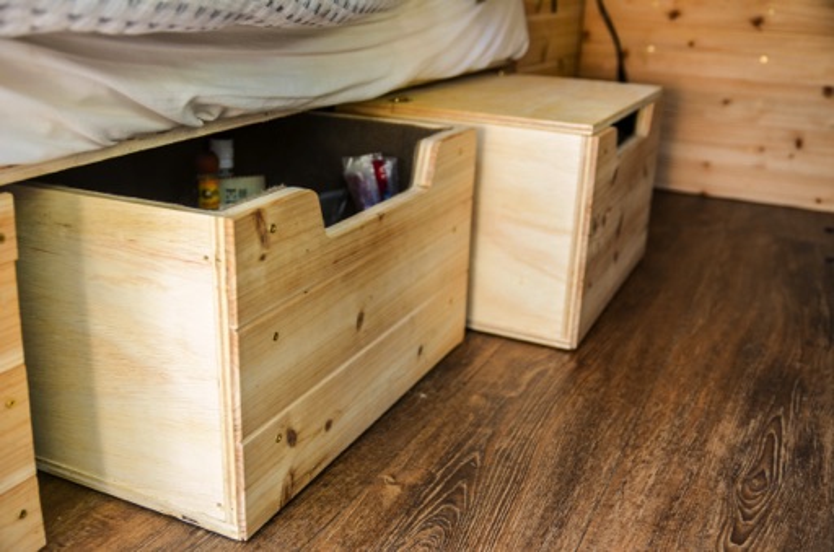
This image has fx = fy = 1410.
Is the large wooden storage box seen at (238, 318) nearer the camera than the box lid seen at (520, 103), or is it the reverse?

large wooden storage box

Find the depth of the spot at pixel (525, 363). [metres]

1.93

Please report the distance between the lens and the wooden side panel seen at (354, 326). [metres]

1.61

Estimate depth: the spot at pixel (478, 236). [metres]

1.98

The spot at pixel (802, 342) is further than the spot at pixel (15, 386) by how much in metres?

0.66

